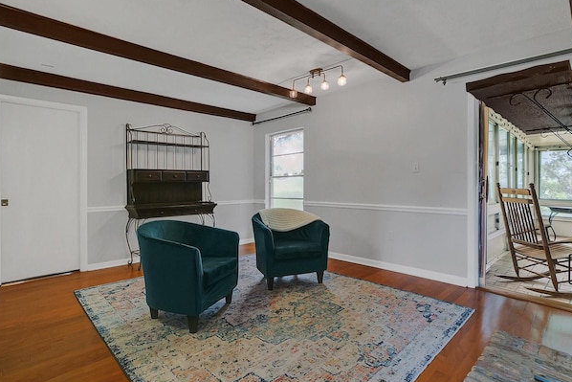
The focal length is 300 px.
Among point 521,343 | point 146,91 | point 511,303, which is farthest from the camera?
point 146,91

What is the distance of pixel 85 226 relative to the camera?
3883 mm

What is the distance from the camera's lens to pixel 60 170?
3715mm

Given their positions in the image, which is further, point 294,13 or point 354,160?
point 354,160

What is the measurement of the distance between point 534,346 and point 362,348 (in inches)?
46.7

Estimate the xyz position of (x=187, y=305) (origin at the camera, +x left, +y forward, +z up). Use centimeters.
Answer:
(75, 226, -88)

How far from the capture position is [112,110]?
13.5 feet

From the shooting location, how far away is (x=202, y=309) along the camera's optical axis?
228 centimetres

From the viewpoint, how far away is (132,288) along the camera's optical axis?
321 centimetres

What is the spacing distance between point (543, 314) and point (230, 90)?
13.9 feet

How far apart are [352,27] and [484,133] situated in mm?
1856

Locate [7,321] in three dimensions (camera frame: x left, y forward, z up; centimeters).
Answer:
(236, 246, -110)

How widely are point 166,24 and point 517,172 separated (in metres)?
5.85

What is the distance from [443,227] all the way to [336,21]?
2.48m

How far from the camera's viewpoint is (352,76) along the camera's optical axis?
3767mm

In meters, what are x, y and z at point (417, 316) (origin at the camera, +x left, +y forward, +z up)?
(-1.11, 2.55, -1.06)

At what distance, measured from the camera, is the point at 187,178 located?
14.9 feet

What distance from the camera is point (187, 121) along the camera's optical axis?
16.1ft

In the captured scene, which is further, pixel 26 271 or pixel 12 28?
pixel 26 271

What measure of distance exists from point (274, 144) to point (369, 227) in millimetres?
2485

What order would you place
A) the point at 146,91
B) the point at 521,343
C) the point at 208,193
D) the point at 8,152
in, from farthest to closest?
the point at 208,193, the point at 146,91, the point at 8,152, the point at 521,343

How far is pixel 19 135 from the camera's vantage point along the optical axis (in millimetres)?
3433

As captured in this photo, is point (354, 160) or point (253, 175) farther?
point (253, 175)
